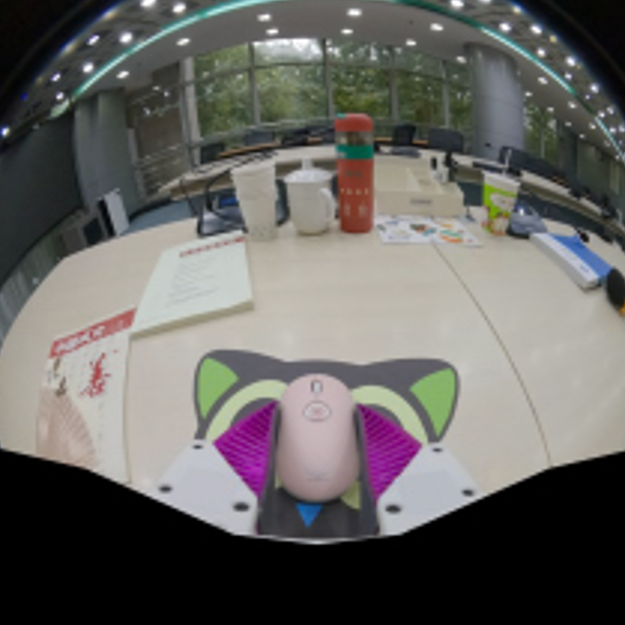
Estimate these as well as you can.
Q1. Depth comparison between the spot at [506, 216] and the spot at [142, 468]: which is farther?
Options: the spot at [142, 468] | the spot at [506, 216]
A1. the spot at [506, 216]

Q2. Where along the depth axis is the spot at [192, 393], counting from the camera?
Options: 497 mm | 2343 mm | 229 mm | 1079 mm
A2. 229 mm

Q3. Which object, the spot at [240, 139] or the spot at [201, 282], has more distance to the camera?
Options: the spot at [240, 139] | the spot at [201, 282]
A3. the spot at [240, 139]

